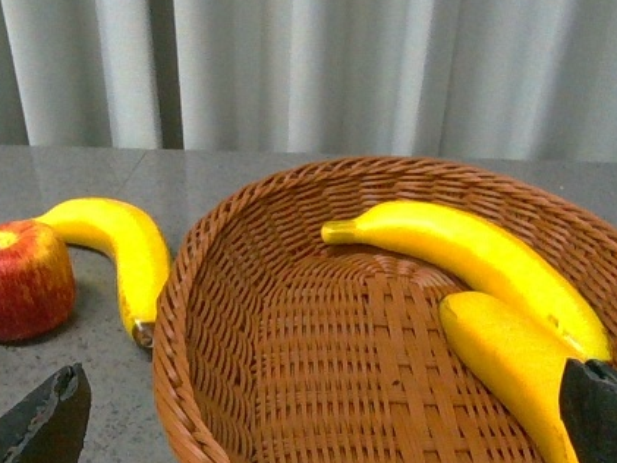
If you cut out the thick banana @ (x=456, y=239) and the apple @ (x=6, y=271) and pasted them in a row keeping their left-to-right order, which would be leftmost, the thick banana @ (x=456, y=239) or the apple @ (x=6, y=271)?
the apple
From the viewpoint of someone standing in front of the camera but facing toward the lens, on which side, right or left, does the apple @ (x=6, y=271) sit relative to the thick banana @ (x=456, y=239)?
right
